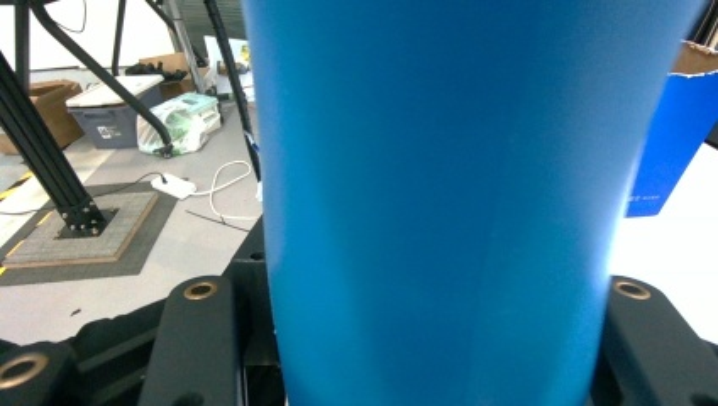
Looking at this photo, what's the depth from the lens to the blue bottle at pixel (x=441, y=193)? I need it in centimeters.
4.4
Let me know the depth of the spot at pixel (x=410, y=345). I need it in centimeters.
5.3
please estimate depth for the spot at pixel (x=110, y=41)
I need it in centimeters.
282.7
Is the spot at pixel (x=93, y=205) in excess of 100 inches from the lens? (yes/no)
no
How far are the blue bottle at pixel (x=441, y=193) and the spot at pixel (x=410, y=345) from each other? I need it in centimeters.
2.4
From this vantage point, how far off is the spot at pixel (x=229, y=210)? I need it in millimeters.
1616
